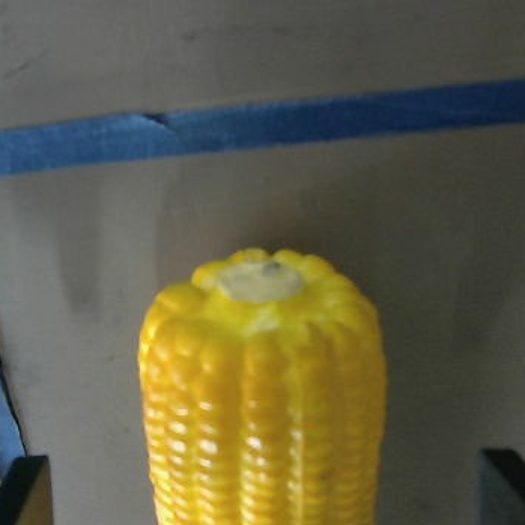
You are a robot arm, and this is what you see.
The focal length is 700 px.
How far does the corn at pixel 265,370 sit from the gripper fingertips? About 1.9 inches straight-line.
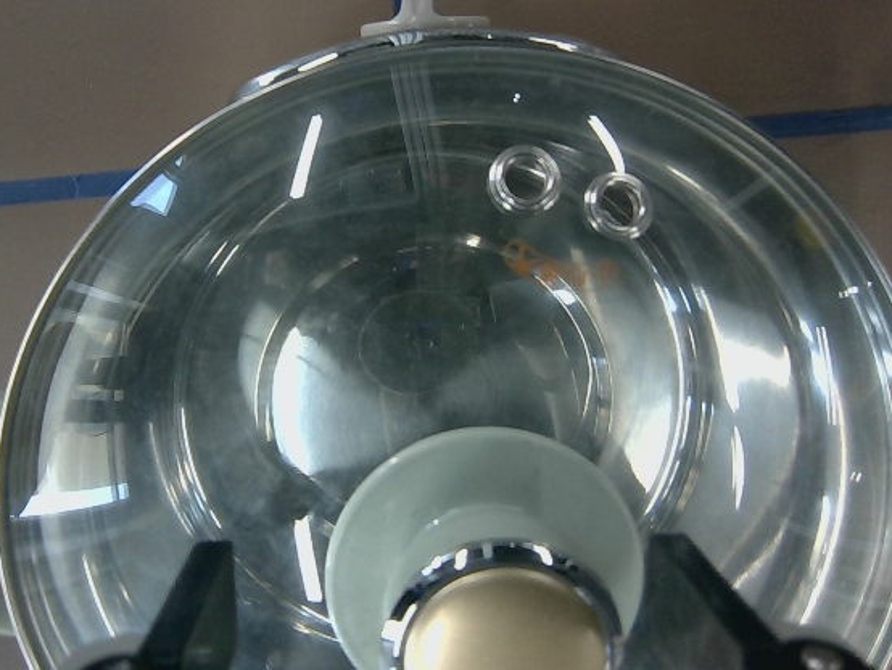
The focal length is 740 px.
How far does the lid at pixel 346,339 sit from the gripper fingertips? About 4.7 inches straight-line.
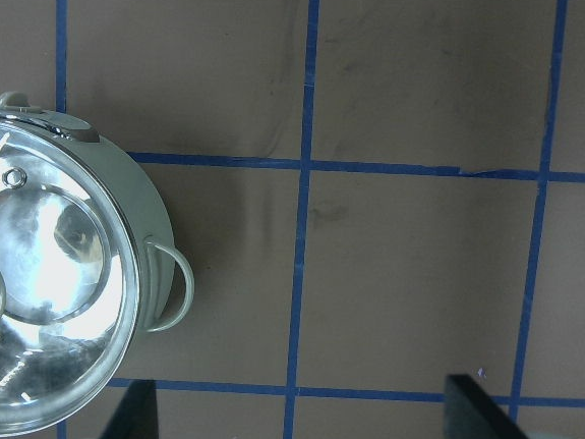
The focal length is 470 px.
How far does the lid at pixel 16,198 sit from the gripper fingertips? About 13.7 inches straight-line.
